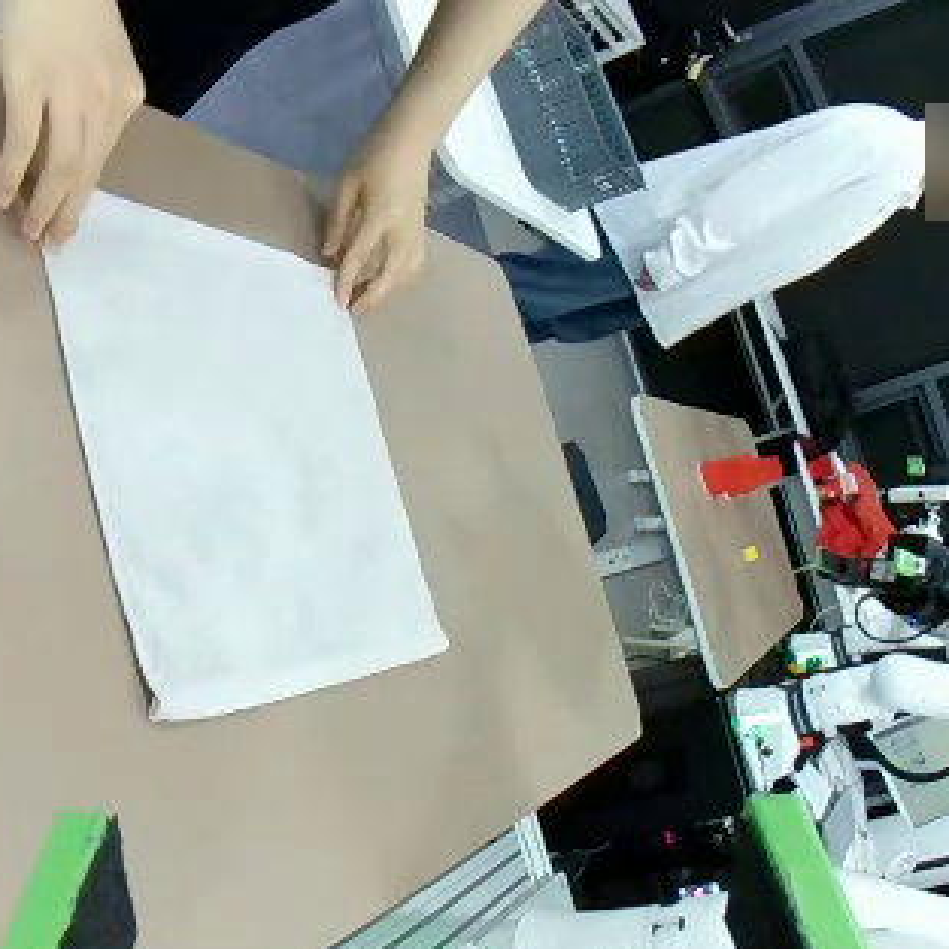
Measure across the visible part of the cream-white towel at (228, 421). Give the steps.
Physical span ~ 34.1 cm
Edge pixels: (172, 216), (303, 692)
Span in pixels = sqrt((303 - 172)**2 + (692 - 216)**2) = 494 px
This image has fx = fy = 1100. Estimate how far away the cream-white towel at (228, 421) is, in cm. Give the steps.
Depth = focal length * physical span / span in pixels = 1100 * 34.1 / 494 = 75.9 cm
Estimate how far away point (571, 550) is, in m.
1.226
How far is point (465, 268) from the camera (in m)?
1.210
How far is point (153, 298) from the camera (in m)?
0.692
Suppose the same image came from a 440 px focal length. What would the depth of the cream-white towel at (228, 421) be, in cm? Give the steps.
Depth = focal length * physical span / span in pixels = 440 * 34.1 / 494 = 30.4 cm
